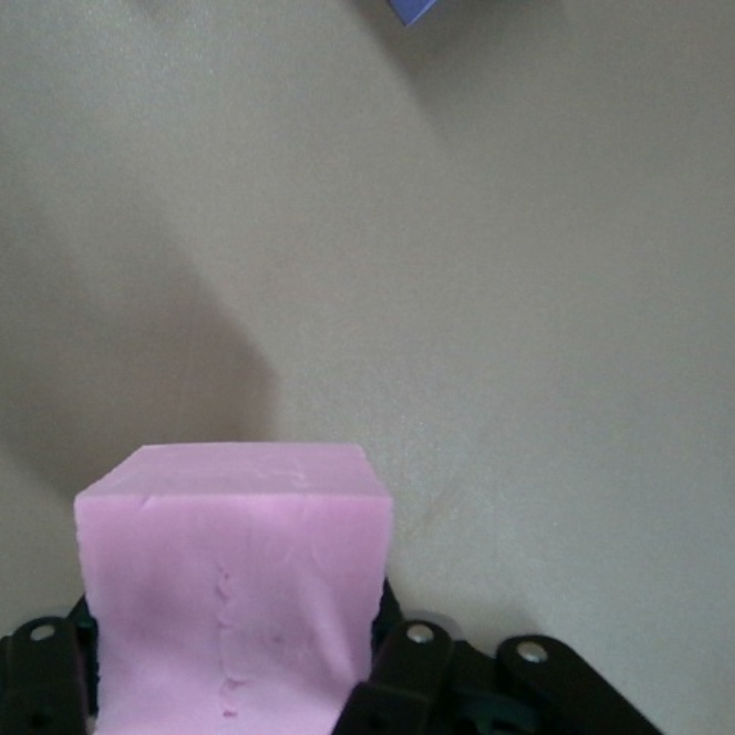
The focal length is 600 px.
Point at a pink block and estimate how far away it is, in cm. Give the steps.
Position in the image: (236, 558)
Endpoints: (86, 589), (380, 589)
Span in pixels = 380 − 86 = 294 px
Physical span ≈ 5.9 cm
Distance from the camera = focal length × physical span / span in pixels = 600 × 5.9 / 294 = 12.0 cm
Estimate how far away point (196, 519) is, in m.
0.116
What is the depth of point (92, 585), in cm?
11.8
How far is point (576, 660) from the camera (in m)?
0.105
